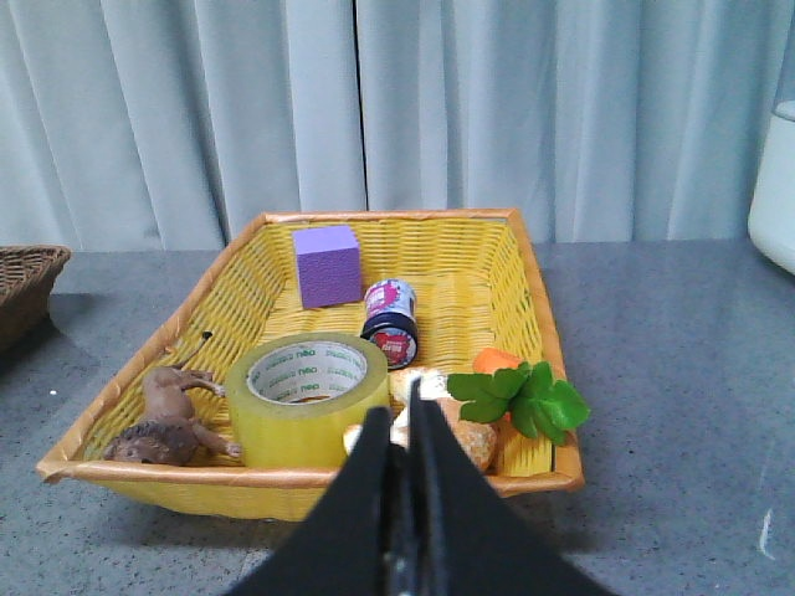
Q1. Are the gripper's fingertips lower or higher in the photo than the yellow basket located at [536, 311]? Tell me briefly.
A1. The gripper's fingertips are lower in the photo.

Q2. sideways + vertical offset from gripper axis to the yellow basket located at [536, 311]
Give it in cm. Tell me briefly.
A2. Move 10.1 cm right and 10.8 cm down.

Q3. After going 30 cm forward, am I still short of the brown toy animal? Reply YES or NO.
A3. NO

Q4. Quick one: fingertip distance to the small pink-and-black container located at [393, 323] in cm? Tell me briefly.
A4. The gap is 37.4 cm.

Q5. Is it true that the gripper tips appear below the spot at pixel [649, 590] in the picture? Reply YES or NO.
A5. NO.

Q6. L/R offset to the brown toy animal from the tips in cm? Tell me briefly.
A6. From here, 14.8 cm left.

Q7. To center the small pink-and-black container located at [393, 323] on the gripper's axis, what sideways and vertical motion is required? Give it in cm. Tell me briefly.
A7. The gripper should go 0.6 cm left and 13.1 cm down.

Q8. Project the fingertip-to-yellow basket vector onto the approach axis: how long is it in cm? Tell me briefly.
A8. The yellow basket is 32.3 cm ahead.

